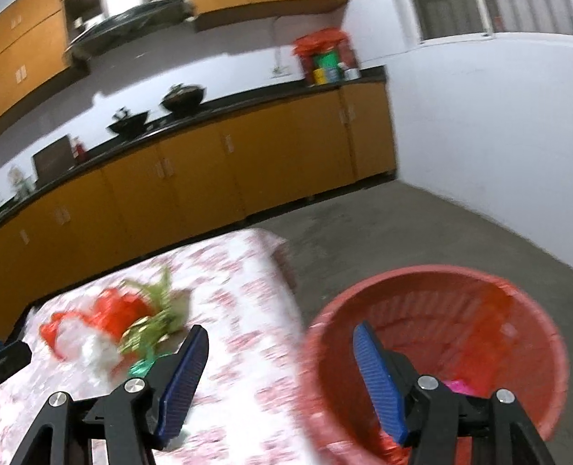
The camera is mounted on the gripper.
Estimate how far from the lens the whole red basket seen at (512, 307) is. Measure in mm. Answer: 248 mm
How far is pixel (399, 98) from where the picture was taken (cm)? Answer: 165.4 cm
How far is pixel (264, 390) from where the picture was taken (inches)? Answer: 9.0 in
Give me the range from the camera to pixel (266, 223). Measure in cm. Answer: 185.0 cm
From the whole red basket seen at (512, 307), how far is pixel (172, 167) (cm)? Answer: 168.2 cm
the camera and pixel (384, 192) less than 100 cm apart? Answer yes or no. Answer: no
